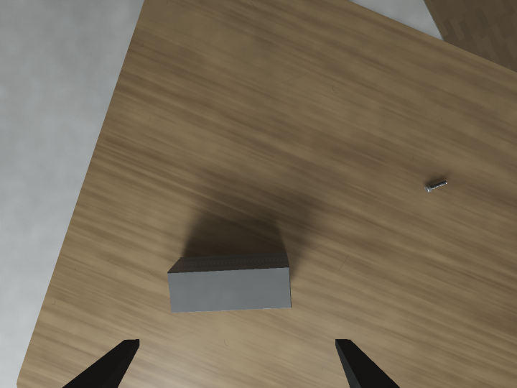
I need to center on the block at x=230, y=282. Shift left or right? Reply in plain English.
Aligning the TCP with the block at x=230, y=282 requires a shift to the left.
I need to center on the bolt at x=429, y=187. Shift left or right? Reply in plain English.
Aligning the TCP with the bolt at x=429, y=187 requires a shift to the right.
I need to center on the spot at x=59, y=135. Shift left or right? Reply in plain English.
Aligning the TCP with the spot at x=59, y=135 requires a shift to the left.
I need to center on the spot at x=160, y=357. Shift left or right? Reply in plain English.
Aligning the TCP with the spot at x=160, y=357 requires a shift to the left.
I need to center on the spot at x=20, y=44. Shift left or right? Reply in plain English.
Aligning the TCP with the spot at x=20, y=44 requires a shift to the left.
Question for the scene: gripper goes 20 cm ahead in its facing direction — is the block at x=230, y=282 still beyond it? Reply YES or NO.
NO
